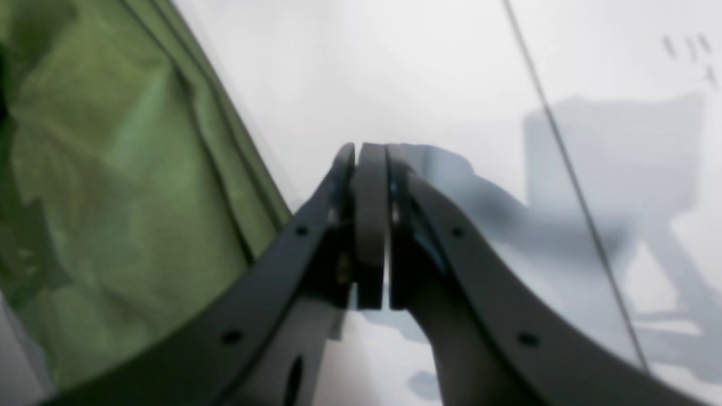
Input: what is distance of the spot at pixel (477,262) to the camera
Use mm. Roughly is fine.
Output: 73 mm
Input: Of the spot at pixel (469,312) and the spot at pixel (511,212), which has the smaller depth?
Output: the spot at pixel (469,312)
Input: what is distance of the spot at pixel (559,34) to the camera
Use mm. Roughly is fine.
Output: 110 mm
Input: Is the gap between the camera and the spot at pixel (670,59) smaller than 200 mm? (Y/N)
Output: Y
